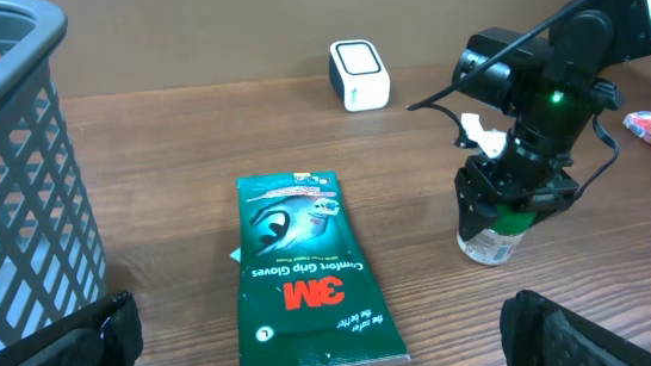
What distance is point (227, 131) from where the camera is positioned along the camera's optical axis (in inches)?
25.11

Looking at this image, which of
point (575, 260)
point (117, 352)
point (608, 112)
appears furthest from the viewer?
point (608, 112)

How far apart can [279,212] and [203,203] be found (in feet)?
0.40

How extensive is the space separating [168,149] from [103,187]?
10.8 cm

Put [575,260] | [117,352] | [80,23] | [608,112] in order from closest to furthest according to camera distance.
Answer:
1. [117,352]
2. [575,260]
3. [80,23]
4. [608,112]

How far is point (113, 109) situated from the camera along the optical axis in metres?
0.67

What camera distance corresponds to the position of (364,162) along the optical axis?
0.60 metres

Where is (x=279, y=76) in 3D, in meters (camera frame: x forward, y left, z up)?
(0.781, 0.093, 0.215)

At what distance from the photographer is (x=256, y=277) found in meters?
0.38

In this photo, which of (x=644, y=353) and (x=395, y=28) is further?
(x=395, y=28)

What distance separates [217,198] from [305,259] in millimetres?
186

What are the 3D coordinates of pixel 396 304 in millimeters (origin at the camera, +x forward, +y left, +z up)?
(420, -77, -131)

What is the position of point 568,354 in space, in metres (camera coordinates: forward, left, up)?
(0.074, -0.047, -0.033)

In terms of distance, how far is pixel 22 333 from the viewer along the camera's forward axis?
22.8cm

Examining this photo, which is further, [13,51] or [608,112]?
[608,112]

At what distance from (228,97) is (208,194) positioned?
25.7cm

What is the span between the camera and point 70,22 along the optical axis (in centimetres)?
61.4

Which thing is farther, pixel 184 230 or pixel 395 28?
pixel 395 28

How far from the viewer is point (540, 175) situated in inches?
14.53

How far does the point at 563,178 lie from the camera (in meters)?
0.40

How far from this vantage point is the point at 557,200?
395mm

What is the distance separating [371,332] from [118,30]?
625mm

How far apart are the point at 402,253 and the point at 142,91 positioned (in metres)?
0.56
